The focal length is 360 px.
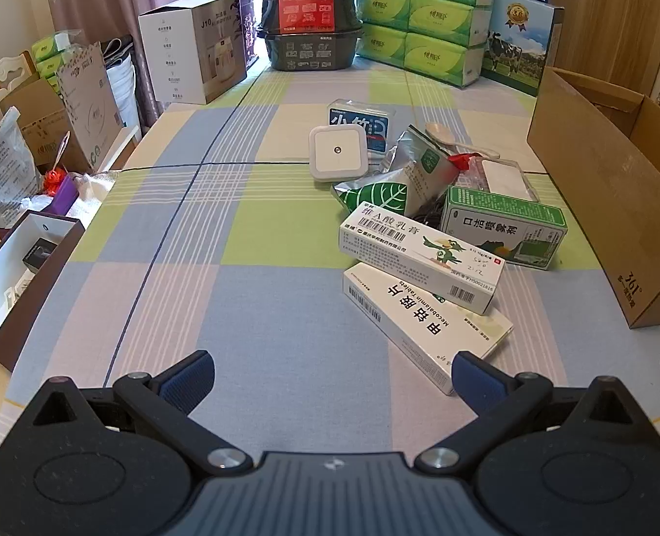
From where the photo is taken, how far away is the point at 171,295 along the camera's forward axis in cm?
30.3

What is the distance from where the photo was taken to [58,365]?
25.0 cm

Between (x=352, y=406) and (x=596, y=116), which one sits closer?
(x=352, y=406)

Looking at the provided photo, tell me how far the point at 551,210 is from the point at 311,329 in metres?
0.239

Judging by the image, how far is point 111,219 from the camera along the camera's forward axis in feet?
1.235

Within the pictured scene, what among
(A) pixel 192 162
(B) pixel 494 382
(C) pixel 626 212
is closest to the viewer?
(B) pixel 494 382

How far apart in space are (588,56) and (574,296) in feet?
2.636

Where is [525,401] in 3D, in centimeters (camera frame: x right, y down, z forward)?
(4.8, 3.3, 7.6)

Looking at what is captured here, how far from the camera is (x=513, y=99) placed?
0.582m

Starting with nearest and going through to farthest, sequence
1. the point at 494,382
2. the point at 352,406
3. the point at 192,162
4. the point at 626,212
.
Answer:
the point at 494,382, the point at 352,406, the point at 626,212, the point at 192,162

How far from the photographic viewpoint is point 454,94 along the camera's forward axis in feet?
1.886

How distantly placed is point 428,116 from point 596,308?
378mm

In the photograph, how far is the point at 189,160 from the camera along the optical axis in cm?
44.9

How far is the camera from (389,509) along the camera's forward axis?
1.87 inches

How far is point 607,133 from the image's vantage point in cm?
27.4

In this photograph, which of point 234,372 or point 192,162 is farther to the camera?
point 192,162

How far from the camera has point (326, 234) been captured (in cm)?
35.1

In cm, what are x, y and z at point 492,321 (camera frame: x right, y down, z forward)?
(12.0, 4.0, 24.9)

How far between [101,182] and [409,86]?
854mm

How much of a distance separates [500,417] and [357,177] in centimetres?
33.9

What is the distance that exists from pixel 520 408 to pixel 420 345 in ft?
0.550

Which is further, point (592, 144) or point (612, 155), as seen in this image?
point (592, 144)

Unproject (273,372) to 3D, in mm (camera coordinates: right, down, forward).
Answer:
(-41, 76, 256)
